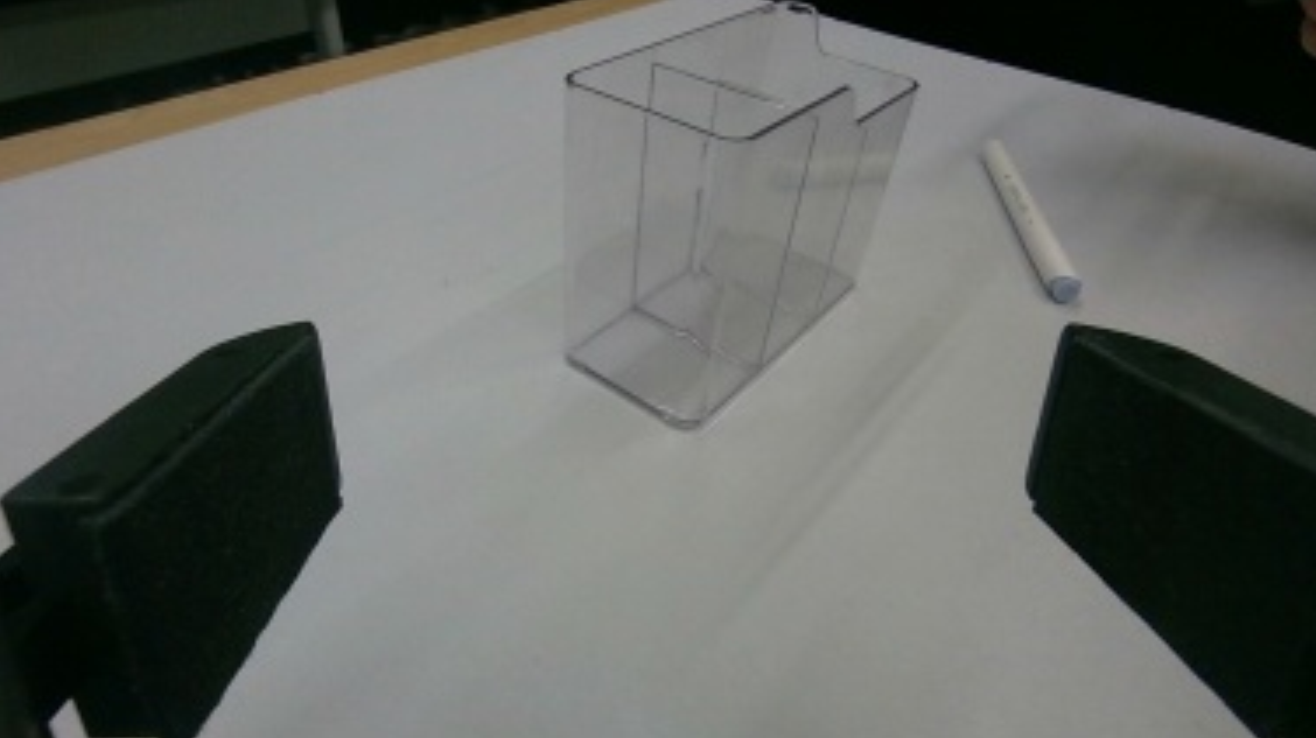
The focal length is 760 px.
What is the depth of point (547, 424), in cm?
25.8
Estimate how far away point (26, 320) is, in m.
0.286
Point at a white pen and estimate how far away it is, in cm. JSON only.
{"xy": [1041, 243], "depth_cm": 34.7}
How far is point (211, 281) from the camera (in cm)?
31.0
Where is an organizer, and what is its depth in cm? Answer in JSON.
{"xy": [673, 257], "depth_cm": 22.2}
